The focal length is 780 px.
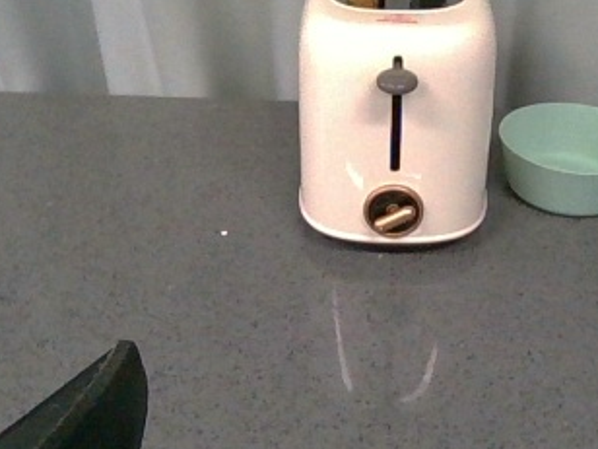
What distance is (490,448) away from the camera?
0.395 m

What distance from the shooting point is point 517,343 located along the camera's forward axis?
46.3 centimetres

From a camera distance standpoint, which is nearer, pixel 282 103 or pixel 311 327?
pixel 311 327

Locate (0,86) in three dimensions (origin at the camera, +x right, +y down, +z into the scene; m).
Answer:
(-0.299, -0.139, 0.811)

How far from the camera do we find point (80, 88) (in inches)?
32.64

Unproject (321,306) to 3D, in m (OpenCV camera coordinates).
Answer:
(0.015, 0.052, 0.501)

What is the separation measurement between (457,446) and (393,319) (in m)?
0.107

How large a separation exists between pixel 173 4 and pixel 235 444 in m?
0.459

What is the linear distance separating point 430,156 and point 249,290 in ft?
0.484

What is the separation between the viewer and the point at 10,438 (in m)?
0.083

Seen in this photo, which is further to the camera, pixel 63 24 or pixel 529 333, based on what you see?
pixel 63 24

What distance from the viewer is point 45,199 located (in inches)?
24.94

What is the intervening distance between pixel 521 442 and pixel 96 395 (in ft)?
1.149

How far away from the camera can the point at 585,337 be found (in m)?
0.463

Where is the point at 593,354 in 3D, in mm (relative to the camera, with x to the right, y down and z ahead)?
(176, 78, 449)

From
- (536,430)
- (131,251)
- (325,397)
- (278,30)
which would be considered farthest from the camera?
(278,30)

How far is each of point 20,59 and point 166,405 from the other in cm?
48.7

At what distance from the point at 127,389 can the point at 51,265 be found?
481 millimetres

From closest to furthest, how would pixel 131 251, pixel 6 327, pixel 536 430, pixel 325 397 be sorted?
pixel 536 430, pixel 325 397, pixel 6 327, pixel 131 251

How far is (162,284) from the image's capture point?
53.0cm

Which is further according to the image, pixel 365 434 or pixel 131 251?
pixel 131 251

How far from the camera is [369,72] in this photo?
0.462 meters

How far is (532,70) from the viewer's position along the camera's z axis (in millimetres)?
719
